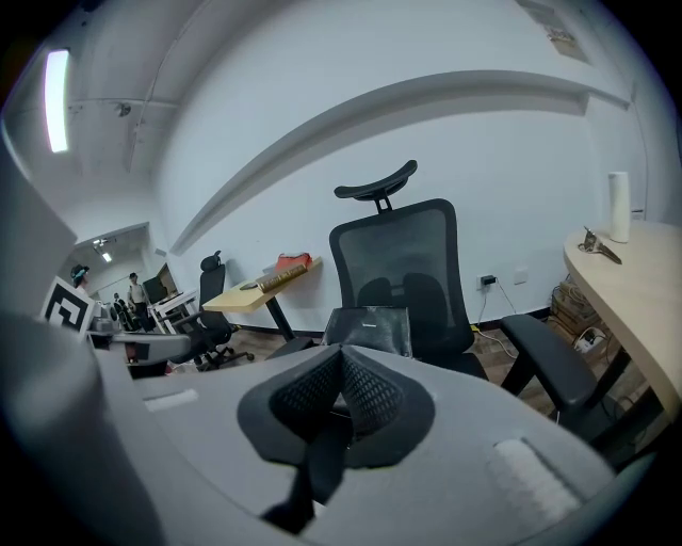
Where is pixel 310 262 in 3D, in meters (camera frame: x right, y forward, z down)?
(-0.181, 0.933, -0.040)

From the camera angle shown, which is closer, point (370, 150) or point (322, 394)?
point (322, 394)

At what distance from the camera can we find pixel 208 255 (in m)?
1.59

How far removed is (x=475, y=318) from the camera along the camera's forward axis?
0.79 m

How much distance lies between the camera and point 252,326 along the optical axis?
5.719 feet

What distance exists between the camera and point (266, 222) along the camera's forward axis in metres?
1.09

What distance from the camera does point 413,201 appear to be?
0.72 m

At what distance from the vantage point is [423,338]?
477mm

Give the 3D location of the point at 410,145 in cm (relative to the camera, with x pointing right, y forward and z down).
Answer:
(33.6, 62.8, -60.2)

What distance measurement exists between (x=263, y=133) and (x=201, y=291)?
1472mm

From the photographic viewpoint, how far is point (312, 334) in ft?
4.39

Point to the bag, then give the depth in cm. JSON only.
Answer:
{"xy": [367, 330], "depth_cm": 41.3}

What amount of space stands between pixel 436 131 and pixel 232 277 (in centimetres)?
201.4

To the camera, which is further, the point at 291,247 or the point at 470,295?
the point at 291,247

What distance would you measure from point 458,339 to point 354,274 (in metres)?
0.44

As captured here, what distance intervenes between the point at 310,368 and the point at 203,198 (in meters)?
1.71

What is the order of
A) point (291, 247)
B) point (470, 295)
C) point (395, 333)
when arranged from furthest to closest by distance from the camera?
1. point (291, 247)
2. point (470, 295)
3. point (395, 333)

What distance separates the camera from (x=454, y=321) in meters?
0.43
